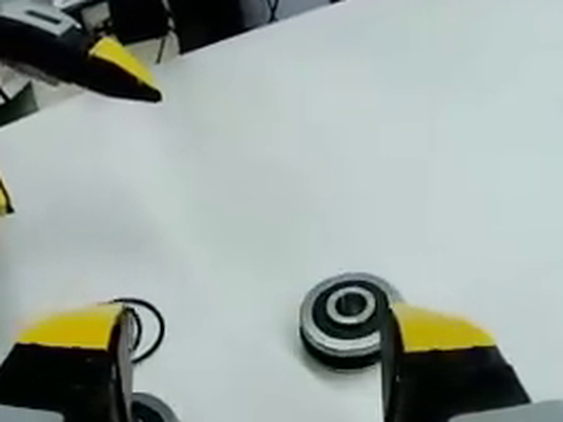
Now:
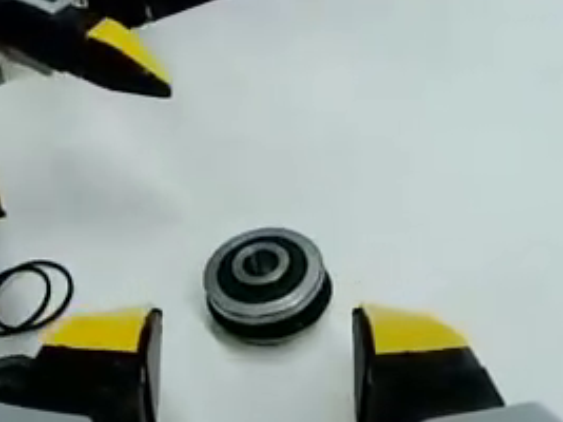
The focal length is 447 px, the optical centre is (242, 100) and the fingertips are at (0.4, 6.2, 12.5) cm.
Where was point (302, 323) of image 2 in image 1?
[374, 355]
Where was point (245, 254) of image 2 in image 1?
[334, 297]
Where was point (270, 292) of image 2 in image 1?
[358, 330]
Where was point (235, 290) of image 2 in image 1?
[327, 329]
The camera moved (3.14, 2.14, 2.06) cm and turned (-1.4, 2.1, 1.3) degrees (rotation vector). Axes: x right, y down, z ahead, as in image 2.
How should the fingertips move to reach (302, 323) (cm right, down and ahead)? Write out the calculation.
Same point in image 1: (374, 355)
Lens distortion: too large to triangulate
Depth by eye ≈ 13.1 cm
Right of the camera ≈ 1.9 cm
Down from the camera ≈ 7.2 cm
From the fingertips = (right, down, depth) - fingertips = (1.9, 7.2, 13.1) - (0.4, 6.2, 12.5) = (1.5, 1.0, 0.6) cm
Between the fingers? maybe
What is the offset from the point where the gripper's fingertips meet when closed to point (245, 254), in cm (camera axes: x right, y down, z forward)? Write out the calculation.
Same point in image 1: (334, 297)
Lens distortion: too large to triangulate
Depth by eye ≈ 14.9 cm
Right of the camera ≈ 0.1 cm
Down from the camera ≈ 5.3 cm
From the fingertips = (right, down, depth) - fingertips = (0.1, 5.3, 14.9) - (0.4, 6.2, 12.5) = (-0.3, -0.9, 2.4) cm
Between the fingers? no
